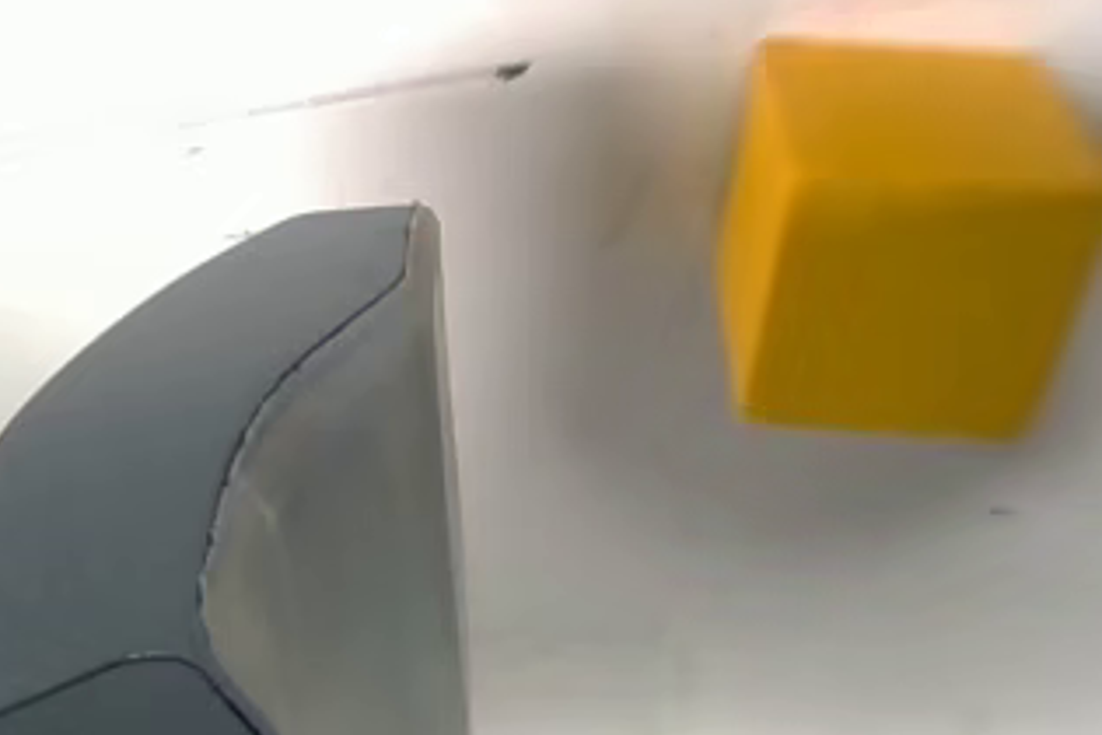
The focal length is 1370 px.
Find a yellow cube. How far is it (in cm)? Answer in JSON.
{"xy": [925, 190], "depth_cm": 16.4}
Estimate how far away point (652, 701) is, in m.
0.285
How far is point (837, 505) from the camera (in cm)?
24.9
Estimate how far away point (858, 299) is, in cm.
17.4
